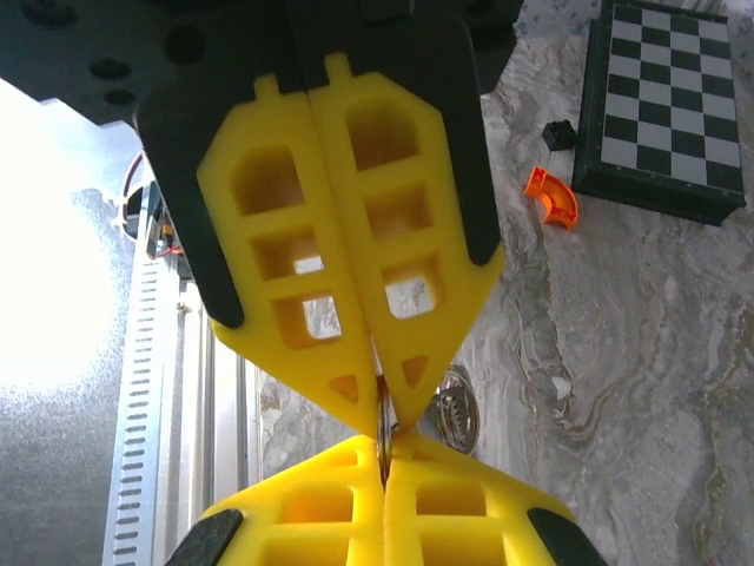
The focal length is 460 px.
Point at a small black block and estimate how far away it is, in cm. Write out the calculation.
Position in the image: (559, 135)
Endpoints: (543, 137), (575, 133)
Size in the image = sqrt((575 - 543)^2 + (137 - 133)^2) = 32 px
Real size ≈ 4.0 cm
Depth = focal length * real size / size in the image = 460 * 4.0 / 32 = 57.5 cm
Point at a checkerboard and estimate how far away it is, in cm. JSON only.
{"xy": [661, 85], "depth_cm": 59.6}
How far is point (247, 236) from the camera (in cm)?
7.2
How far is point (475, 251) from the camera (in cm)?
7.6
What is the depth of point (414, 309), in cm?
48.2
